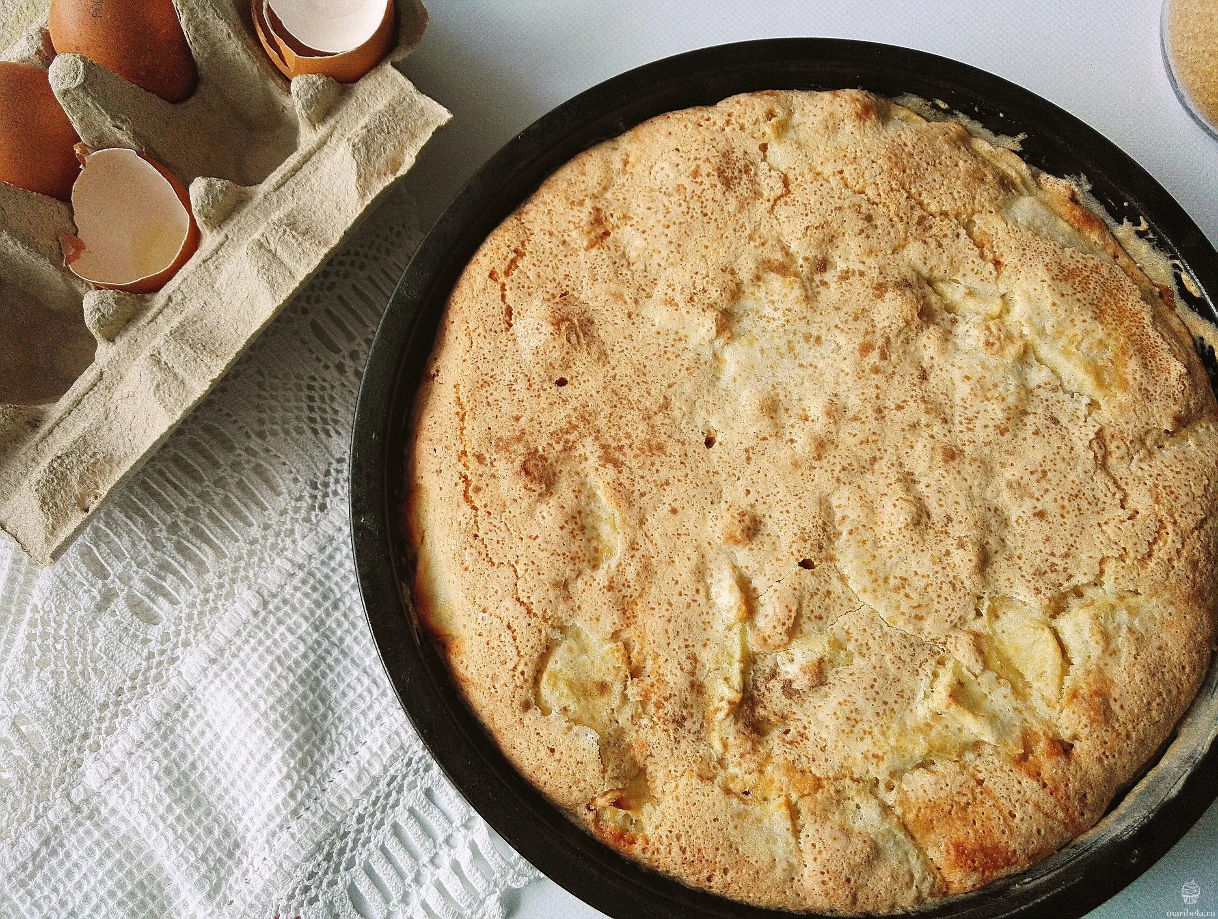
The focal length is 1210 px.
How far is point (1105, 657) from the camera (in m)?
0.30
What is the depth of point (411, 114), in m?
0.34
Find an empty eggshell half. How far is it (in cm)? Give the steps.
Pixel: (128, 223)
Opposite edges: (113, 149), (143, 292)
Apparent span = √((143 - 113)² + (292 - 149)²) = 146 px
Real span ≈ 4.4 cm
Distance = focal length × real span / apparent span = 1210 × 4.4 / 146 = 36.5 cm
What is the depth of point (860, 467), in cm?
31.3
